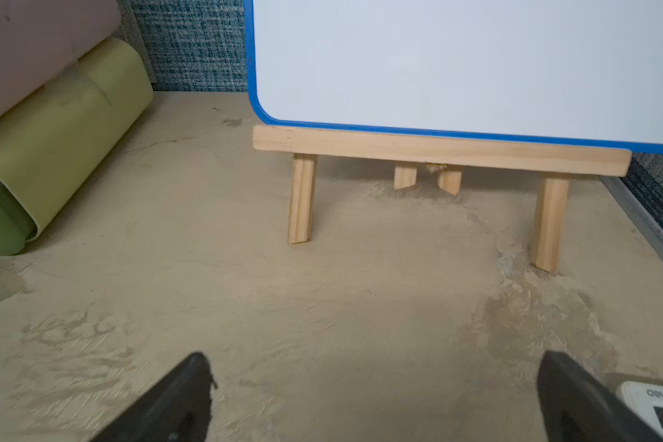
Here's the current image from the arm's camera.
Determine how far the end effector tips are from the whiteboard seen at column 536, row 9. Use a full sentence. From the fingertips, the distance to the whiteboard seen at column 536, row 9 comes to 7.7 inches.
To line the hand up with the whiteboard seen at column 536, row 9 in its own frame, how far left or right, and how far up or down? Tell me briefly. Shift 3.5 inches to the right and 3.2 inches up.
